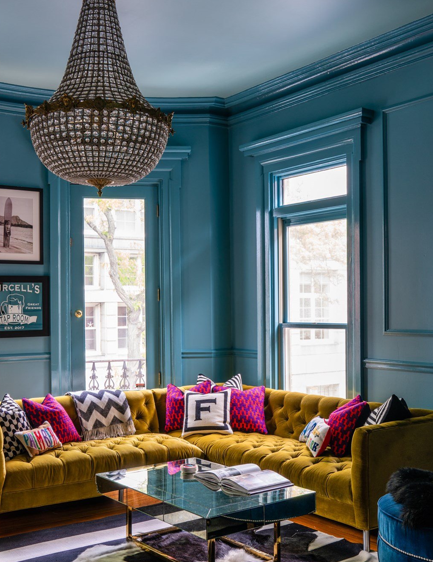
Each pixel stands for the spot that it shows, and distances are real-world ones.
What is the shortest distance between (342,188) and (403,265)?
0.90 m

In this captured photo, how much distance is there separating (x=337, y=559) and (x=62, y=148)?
2.48 metres

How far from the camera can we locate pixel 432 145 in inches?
170

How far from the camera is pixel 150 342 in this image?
6.04m

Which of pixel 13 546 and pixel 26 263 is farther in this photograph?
pixel 26 263

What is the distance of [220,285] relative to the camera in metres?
6.09

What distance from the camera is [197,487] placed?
3.48 metres

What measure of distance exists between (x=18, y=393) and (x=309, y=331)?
251 cm

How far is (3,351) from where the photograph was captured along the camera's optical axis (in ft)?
18.0

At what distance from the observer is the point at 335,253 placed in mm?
5164

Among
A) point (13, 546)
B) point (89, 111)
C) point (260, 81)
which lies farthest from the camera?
point (260, 81)

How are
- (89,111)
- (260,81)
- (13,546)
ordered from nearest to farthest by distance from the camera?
(89,111) < (13,546) < (260,81)

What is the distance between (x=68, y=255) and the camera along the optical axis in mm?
5782

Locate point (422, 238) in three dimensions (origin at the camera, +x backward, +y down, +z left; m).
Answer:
(-4.39, -0.28, -1.37)

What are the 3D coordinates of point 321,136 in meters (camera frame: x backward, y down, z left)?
(-5.10, -1.13, -0.82)

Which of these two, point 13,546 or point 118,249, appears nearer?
point 13,546

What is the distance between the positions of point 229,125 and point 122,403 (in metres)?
2.81

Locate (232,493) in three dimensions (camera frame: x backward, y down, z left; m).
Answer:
(-3.36, 1.08, -0.08)

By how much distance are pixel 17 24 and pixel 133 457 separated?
2.97 m

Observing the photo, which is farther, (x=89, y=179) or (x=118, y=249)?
(x=118, y=249)

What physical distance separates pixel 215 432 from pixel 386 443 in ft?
5.17

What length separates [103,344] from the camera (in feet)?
19.4

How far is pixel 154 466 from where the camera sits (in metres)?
3.98
